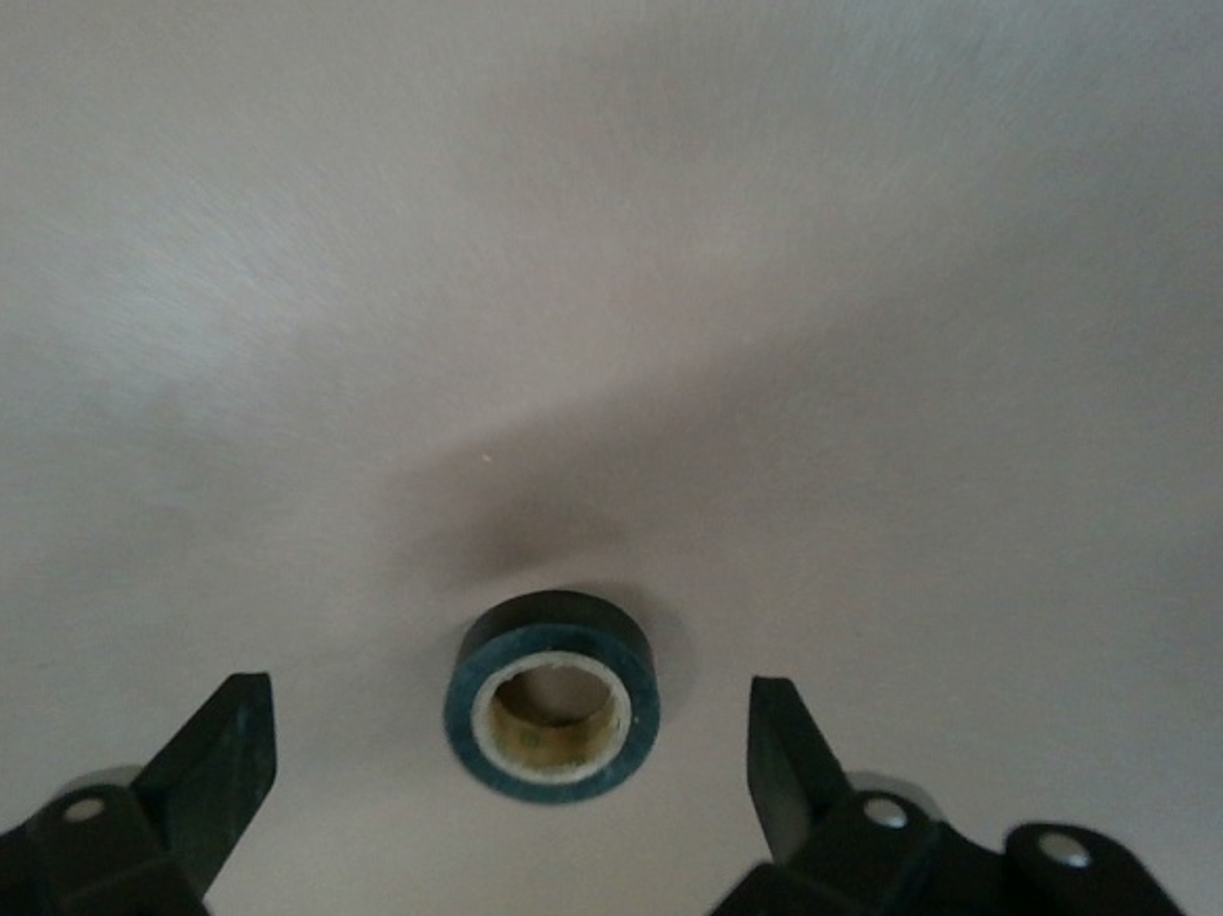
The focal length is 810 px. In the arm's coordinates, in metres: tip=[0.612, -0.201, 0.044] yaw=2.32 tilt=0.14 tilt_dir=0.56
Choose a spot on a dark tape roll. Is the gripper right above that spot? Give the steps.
Dark tape roll: pixel (549, 695)
Where the gripper would land: (521, 657)
Offset right in the image: about 0.005 m
Offset up in the image: about -0.021 m
Image right, in the arm's axes = (cos(yaw), sin(yaw)) = (cos(2.32), sin(2.32)) = (-0.681, 0.732)
Image up, in the arm's axes = (-sin(yaw), cos(yaw)) = (-0.732, -0.681)
Move = offset right * image right + offset up * image up = 0.005 * (-0.681, 0.732) + (-0.021) * (-0.732, -0.681) = (0.012, 0.018) m
Goal = tip + move = (0.612, -0.201) + (0.012, 0.018) = (0.624, -0.183) m
Distance to move = sqrt(0.012^2 + 0.018^2) = 0.022 m
Lined up (within 0.02 m)? 0.022 >= 0.02, so no
